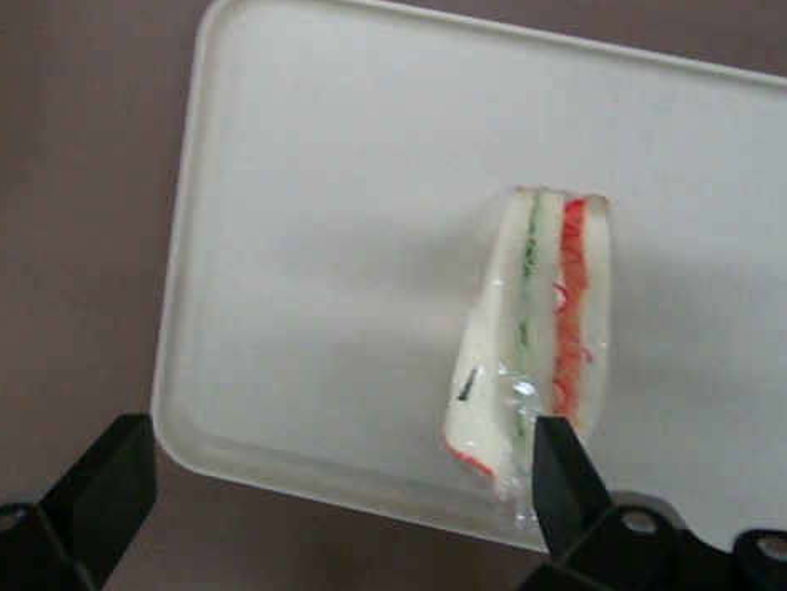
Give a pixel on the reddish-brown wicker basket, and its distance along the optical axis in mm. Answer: Reddish-brown wicker basket not found
Point to a cream tray, then give the depth in mm. Answer: <328, 228>, 336 mm
Point to the wedge, then give the depth in mm. Answer: <541, 332>, 286 mm
